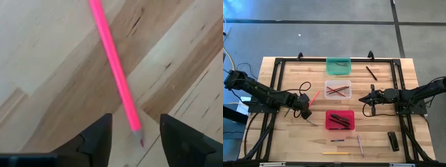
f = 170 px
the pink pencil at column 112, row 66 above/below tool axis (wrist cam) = Up: 3.2cm
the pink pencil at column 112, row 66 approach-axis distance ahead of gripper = 2.8cm
